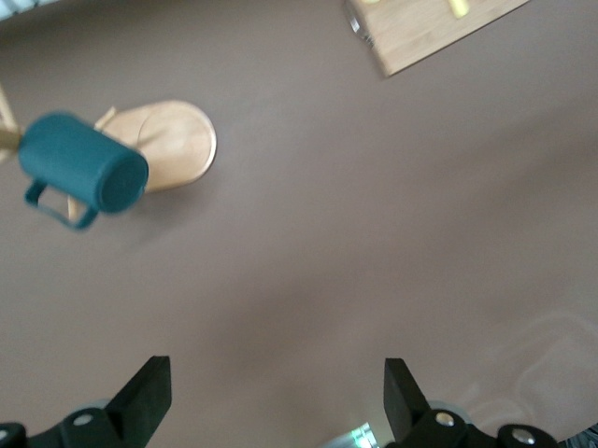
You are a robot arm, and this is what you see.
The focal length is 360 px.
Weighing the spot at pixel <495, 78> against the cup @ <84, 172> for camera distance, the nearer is the cup @ <84, 172>.
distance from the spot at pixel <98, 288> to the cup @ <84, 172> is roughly 13.2 inches
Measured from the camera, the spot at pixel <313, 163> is 26.0 inches away.
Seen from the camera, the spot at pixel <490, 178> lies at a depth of 28.1 inches.
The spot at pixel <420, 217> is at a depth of 27.5 inches.
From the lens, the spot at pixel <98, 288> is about 24.8 inches away.
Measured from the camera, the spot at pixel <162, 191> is 24.7 inches away.
